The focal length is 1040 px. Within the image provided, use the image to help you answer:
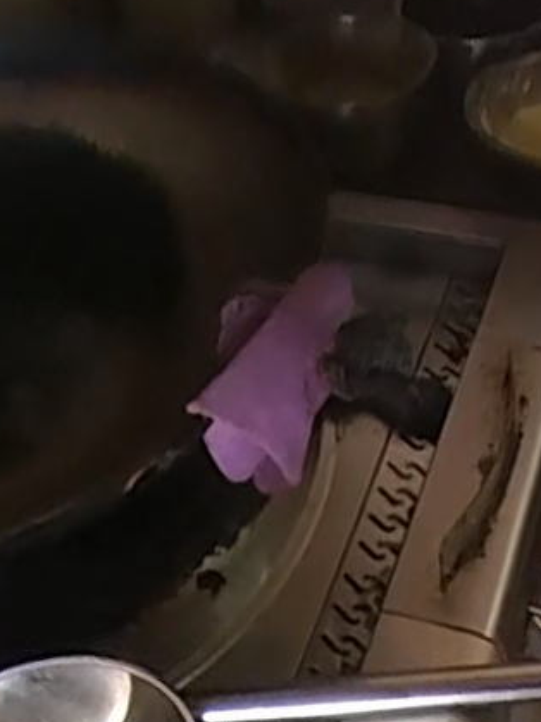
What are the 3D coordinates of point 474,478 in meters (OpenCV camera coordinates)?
(0.142, 0.081, 0.711)

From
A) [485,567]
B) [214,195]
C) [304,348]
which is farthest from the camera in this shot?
[214,195]

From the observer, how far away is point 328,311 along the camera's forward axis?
1.806 feet

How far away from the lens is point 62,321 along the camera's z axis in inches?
32.93

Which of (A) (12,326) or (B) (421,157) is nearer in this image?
(A) (12,326)

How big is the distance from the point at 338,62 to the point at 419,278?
13.94 inches

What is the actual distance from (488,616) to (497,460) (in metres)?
0.118

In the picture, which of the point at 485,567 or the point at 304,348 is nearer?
the point at 304,348

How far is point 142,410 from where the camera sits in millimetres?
787

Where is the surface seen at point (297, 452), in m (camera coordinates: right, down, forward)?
(0.014, 0.047, 0.537)

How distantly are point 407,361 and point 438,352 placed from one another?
54 mm

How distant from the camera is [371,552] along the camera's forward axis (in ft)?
2.424

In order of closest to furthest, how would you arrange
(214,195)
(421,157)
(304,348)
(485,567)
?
(304,348) < (485,567) < (214,195) < (421,157)

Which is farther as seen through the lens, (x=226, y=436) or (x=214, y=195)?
(x=214, y=195)

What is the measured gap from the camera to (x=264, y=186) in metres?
0.771

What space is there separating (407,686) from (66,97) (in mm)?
533

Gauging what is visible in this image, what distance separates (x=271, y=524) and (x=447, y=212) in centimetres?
32.2

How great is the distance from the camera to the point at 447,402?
803 millimetres

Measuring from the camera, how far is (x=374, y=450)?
811 millimetres

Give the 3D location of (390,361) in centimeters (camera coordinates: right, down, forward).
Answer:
(9.6, 0.0, 82.4)

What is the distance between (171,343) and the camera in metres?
0.817

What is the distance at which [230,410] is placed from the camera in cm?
51.0

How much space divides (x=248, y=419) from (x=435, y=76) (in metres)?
0.739
